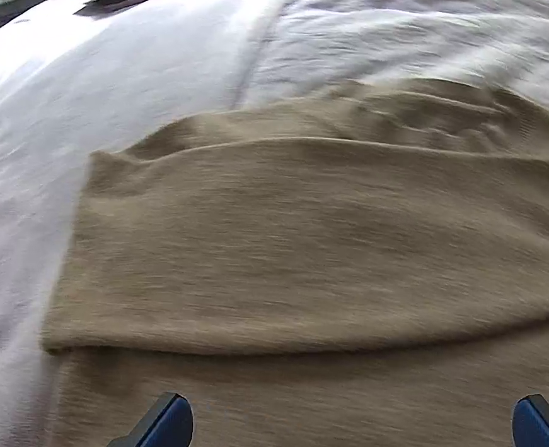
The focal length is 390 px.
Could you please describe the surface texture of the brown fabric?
The brown fabric looks soft and mostly plain, with a slightly streaky, fine-grained texture.

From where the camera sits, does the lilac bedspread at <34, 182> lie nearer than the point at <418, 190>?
No.

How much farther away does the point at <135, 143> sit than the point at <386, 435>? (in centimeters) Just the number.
16.1

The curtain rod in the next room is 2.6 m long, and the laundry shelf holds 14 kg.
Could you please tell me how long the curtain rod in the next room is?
The curtain rod in the next room is 2.6 m long.

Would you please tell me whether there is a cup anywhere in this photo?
No, there isn't a cup.

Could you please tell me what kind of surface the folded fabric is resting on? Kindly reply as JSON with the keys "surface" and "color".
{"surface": "wrinkled cloth, like a sheet or bedspread", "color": "pale greyish lilac"}

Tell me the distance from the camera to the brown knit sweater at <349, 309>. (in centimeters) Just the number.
17.3

